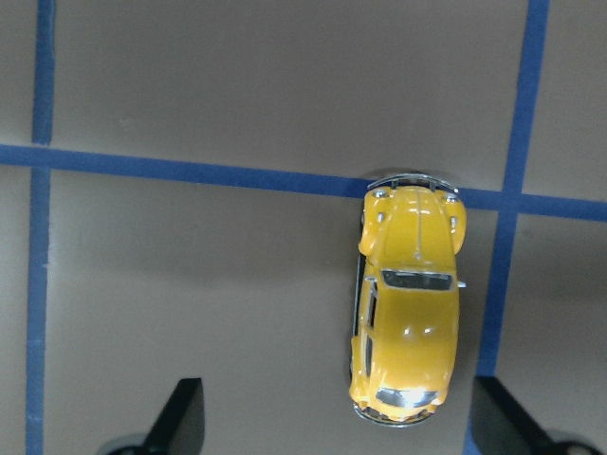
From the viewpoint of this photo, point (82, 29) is 0.214 meters away.
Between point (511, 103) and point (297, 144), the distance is 0.108 meters.
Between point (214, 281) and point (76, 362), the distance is 0.087 meters.
